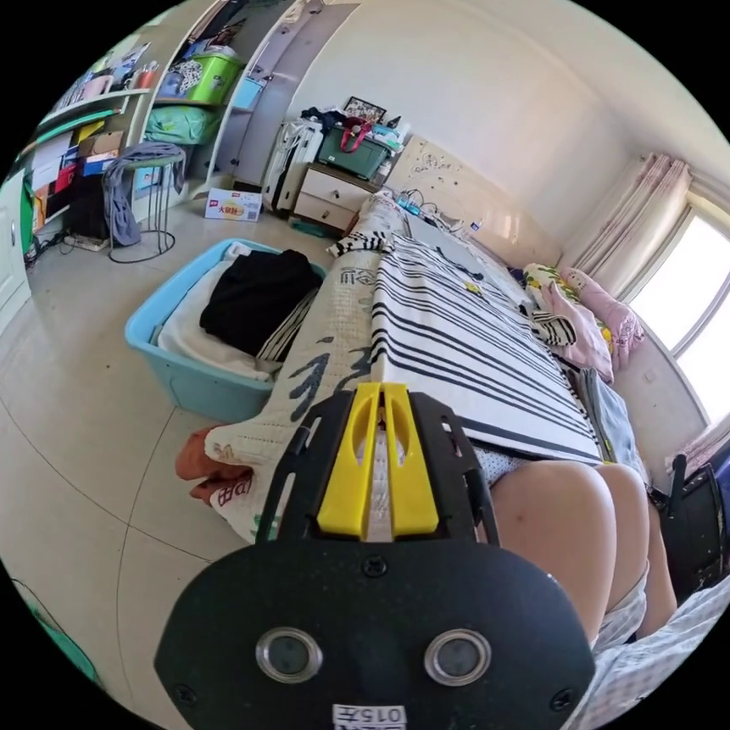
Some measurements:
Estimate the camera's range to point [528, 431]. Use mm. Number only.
250
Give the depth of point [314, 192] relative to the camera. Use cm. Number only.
137.3
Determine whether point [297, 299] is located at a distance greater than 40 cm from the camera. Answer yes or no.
yes
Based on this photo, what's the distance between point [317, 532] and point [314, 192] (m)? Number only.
1.832
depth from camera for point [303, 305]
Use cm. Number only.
58.0
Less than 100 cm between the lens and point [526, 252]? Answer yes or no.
no
